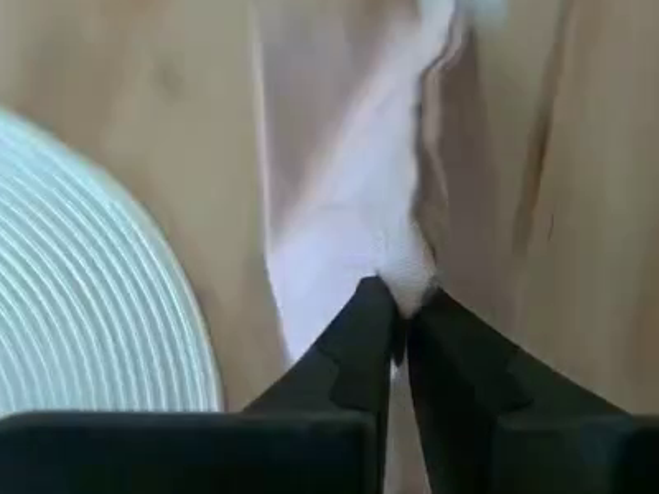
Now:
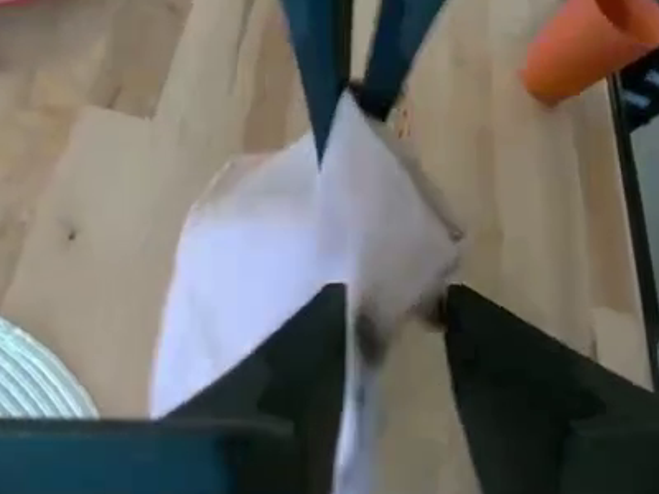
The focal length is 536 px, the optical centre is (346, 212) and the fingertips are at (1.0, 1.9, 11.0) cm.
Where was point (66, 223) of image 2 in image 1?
[167, 72]
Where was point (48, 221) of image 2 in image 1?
[149, 69]
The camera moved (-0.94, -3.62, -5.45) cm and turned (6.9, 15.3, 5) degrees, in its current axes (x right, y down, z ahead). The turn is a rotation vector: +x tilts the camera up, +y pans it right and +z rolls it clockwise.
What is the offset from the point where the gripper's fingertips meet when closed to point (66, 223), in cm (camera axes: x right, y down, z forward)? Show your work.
In image 1: (167, 72)
Lens distortion: small
Corrected for the turn = (167, 72) rotated by (-6.9, -15.3, -5) degrees = (-16, 149)
Parallax in x = -16 − 66 = -82 px
Pixels from centre = -16 − 346 = -362 px
Depth = (focal length × move right − pixels from centre × move ahead) / parallax = (536 × (-0.94) − (-362) × (-5.45)) / (-82) = (-503.84 − 1972.9) / (-82) = -2476.74 / (-82) = 30.2 cm
Right of the camera ≈ -16.0 cm
Down from the camera ≈ 0.6 cm
From the fingertips = (right, down, depth) − fingertips = (-16.0, 0.6, 30.2) − (1.0, 1.9, 11.0) = (-17.0, -1.3, 19.2) cm
Between the fingers? no
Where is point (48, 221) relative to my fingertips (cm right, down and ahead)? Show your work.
In image 1: (149, 69)
Lens distortion: small
Corrected for the turn = (149, 69) rotated by (-6.9, -15.3, -5) degrees = (-39, 147)
Parallax in x = -39 − 48 = -87 px
Pixels from centre = -39 − 346 = -385 px
Depth = (focal length × move right − pixels from centre × move ahead) / parallax = (536 × (-0.94) − (-385) × (-5.45)) / (-87) = (-503.84 − 2098.25) / (-87) = -2602.09 / (-87) = 29.9 cm
Right of the camera ≈ -16.8 cm
Down from the camera ≈ 0.5 cm
From the fingertips = (right, down, depth) − fingertips = (-16.8, 0.5, 29.9) − (1.0, 1.9, 11.0) = (-17.8, -1.4, 18.9) cm
Between the fingers? no
